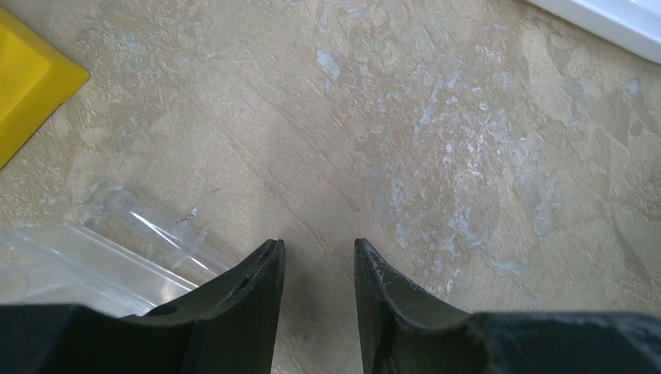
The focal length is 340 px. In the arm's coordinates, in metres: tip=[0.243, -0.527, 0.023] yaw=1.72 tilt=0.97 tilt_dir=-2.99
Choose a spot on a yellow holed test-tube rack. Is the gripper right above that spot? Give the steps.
Yellow holed test-tube rack: pixel (42, 78)
Spot straight below the gripper: (319, 244)
Error right in the image ≈ -0.119 m
Error up in the image ≈ 0.069 m
Image right, in the arm's axes = (cos(yaw), sin(yaw)) = (cos(1.72), sin(1.72)) = (-0.149, 0.989)
Image up, in the arm's axes = (-sin(yaw), cos(yaw)) = (-0.989, -0.149)
Move = error right · image right + error up · image up = -0.119 · (-0.149, 0.989) + 0.069 · (-0.989, -0.149) = (-0.051, -0.128) m
Target = tip + move = (0.243, -0.527) + (-0.051, -0.128) = (0.192, -0.655) m
Length of the move = √((-0.051)² + (-0.128)²) = 0.138 m
Lined up (within 0.02 m)? 0.138 ≥ 0.02, so no
